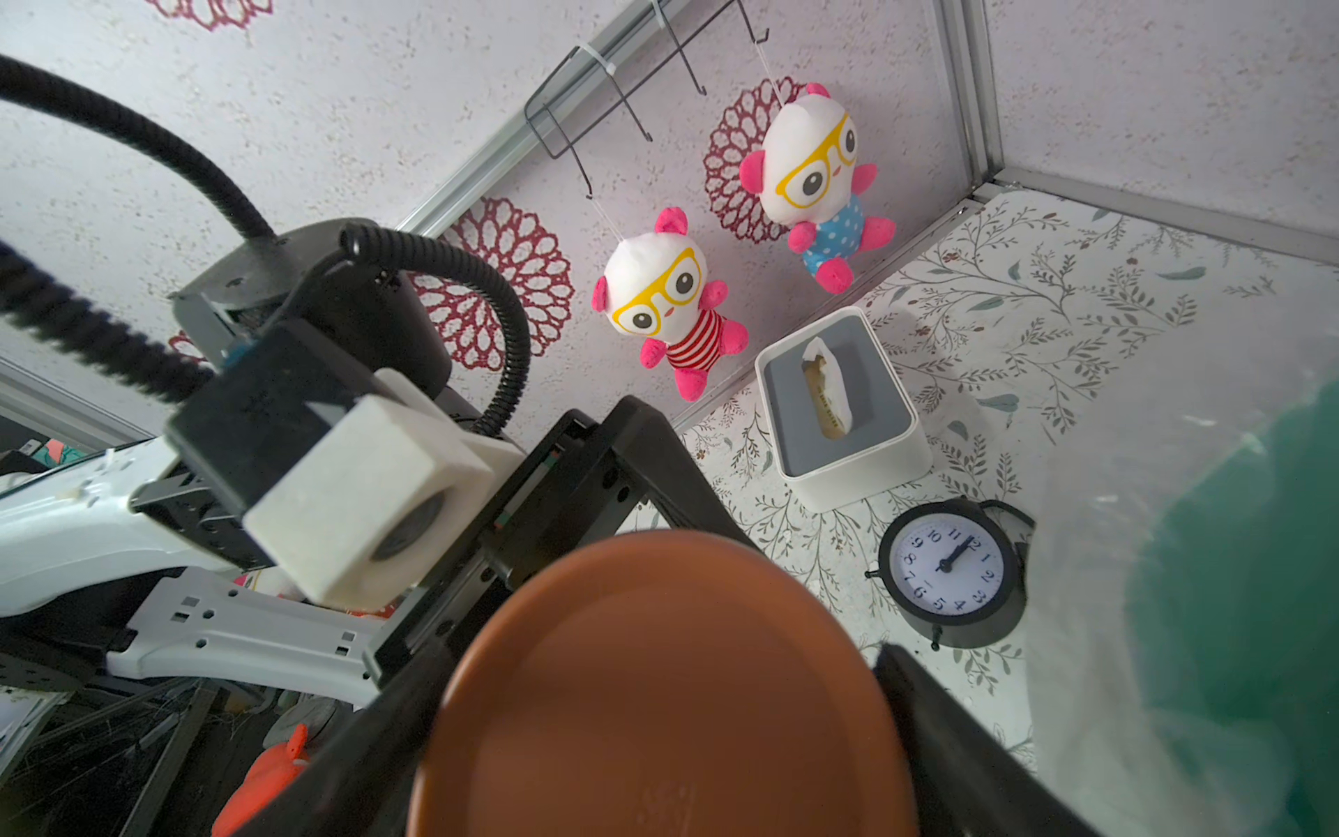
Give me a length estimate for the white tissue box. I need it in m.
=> 0.189
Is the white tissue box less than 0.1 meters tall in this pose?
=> yep
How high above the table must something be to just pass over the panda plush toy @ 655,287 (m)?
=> 0.222
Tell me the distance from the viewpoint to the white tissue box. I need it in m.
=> 0.389
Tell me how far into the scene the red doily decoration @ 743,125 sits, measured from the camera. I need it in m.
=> 0.534
